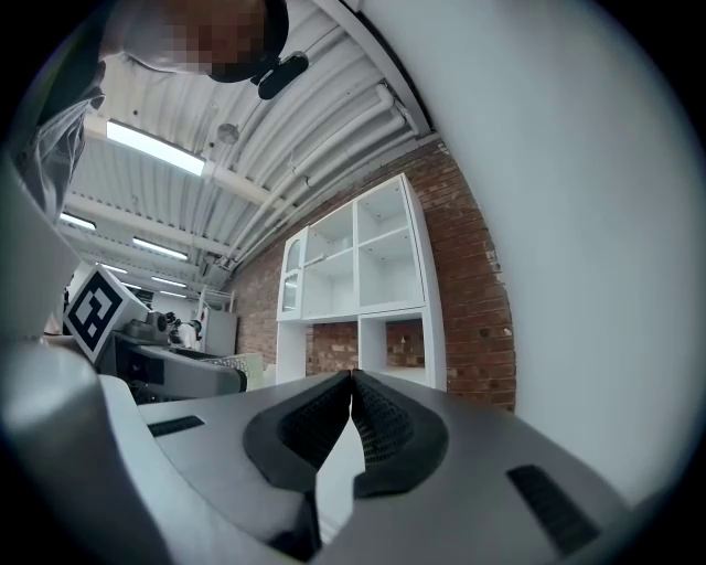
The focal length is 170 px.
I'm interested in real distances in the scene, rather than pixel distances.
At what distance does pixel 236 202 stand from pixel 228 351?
2.347 m

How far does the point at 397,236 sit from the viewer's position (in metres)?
0.688

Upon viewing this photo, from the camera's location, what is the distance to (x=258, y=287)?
2.273m

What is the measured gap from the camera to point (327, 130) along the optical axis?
123.8 cm

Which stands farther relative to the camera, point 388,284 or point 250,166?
point 250,166

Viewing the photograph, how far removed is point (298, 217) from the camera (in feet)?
6.323

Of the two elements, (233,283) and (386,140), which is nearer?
(386,140)

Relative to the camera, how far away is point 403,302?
1.872 feet

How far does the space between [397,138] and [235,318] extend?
3.288m

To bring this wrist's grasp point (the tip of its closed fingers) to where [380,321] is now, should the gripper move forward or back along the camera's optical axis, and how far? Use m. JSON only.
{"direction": "forward", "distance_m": 0.686}

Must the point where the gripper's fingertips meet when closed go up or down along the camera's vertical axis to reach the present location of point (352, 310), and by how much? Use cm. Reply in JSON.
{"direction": "down", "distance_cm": 6.2}

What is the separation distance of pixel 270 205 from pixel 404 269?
162.5 cm

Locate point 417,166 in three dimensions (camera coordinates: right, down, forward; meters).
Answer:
(0.474, -0.875, 1.046)

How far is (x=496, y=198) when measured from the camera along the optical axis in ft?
1.428

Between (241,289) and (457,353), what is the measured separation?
3454 millimetres

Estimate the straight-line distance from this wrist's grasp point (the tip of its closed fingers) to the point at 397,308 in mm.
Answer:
500

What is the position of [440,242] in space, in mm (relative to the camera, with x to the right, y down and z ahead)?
(473, -225, 834)

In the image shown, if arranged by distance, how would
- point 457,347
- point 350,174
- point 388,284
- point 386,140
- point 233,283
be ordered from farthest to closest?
point 233,283
point 350,174
point 386,140
point 388,284
point 457,347

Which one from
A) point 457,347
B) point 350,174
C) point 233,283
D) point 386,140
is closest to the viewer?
point 457,347

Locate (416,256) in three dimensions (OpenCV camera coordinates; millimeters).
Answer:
(228, -98, 581)

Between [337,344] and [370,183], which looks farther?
[370,183]

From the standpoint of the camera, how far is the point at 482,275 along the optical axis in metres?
0.669

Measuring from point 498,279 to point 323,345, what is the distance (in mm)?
1155

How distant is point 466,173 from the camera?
73.7 cm

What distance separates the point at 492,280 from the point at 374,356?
0.645m

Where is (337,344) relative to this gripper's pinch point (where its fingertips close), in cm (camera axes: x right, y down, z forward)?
(-11.0, 37.3, 101.0)

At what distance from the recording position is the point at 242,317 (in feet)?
8.216
